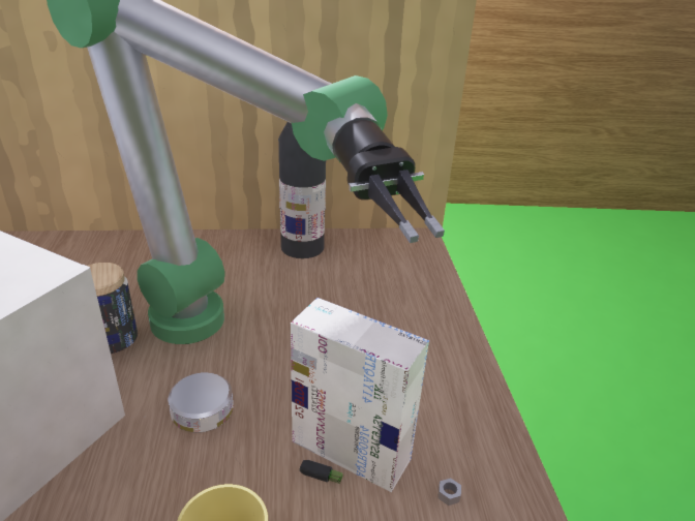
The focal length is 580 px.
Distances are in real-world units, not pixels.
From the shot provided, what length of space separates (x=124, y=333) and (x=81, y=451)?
7.83 inches

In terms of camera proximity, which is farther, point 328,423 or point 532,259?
point 532,259

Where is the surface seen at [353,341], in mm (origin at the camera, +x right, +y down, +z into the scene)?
(6, 89, 630)

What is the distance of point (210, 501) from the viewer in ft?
1.92

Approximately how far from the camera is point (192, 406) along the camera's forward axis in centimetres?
76.0

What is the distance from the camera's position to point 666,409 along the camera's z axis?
1942 mm

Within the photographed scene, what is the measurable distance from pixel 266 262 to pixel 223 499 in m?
0.59

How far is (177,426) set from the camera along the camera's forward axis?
76.9 cm

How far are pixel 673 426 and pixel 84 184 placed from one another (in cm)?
187.7

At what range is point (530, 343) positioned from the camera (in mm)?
2200

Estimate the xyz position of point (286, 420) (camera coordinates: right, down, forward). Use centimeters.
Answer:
(-8.3, 22.0, 79.3)

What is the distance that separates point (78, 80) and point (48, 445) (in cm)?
66.6

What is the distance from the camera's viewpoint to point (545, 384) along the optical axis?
79.55 inches

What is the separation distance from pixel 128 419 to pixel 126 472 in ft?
0.29

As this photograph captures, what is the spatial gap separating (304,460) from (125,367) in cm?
32.7

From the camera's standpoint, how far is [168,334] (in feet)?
2.95

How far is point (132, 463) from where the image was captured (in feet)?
2.37

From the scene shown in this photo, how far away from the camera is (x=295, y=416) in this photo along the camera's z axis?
2.401 feet

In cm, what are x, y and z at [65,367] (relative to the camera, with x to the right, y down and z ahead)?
(-32.8, 12.5, 66.7)
